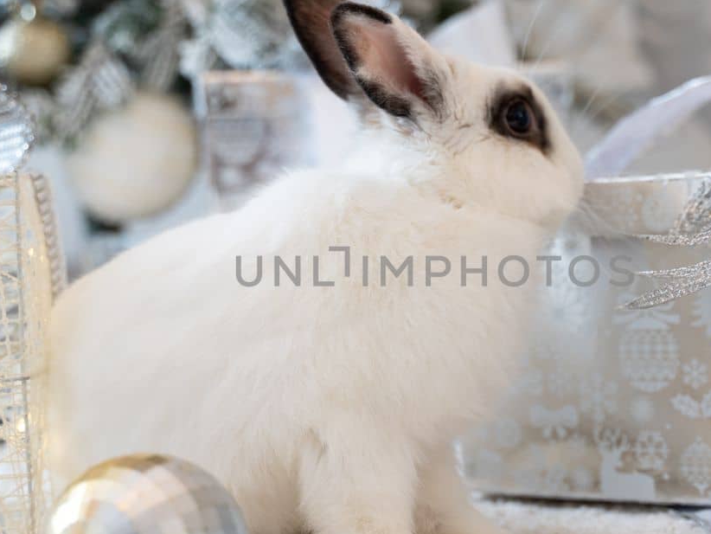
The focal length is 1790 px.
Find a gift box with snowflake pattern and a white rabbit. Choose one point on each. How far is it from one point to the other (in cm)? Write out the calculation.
Gift box with snowflake pattern: at (627, 369), depth ≈ 65.9 cm
White rabbit: at (342, 340), depth ≈ 56.2 cm
Gap in the image plane ≈ 10.1 cm
Depth gap = 65.9 - 56.2 = 9.7 cm
Distance = sqrt(gap in the image plane^2 + depth gap^2) = sqrt(10.1^2 + 9.7^2) = 14.0 cm
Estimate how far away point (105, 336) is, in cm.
58.4
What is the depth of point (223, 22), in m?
0.845
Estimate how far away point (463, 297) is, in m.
0.576
